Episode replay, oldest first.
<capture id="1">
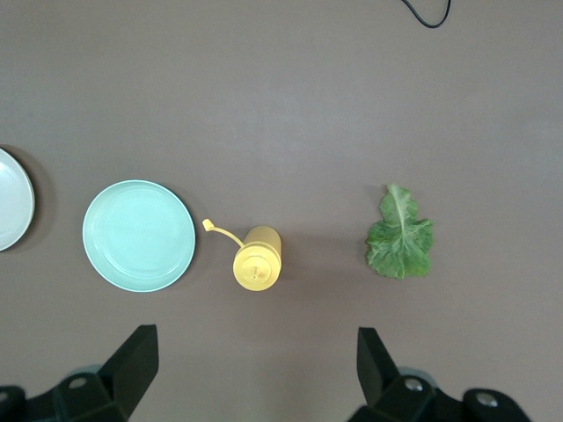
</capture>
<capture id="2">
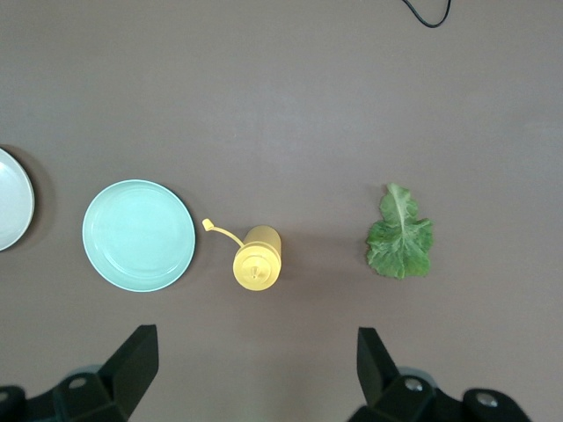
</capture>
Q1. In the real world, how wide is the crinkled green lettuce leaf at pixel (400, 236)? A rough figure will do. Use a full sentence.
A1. In reality, the crinkled green lettuce leaf at pixel (400, 236) is 11 centimetres wide.

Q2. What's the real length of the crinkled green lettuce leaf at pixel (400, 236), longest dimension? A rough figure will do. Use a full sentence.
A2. The estimate for the length of the crinkled green lettuce leaf at pixel (400, 236) is 16 centimetres.

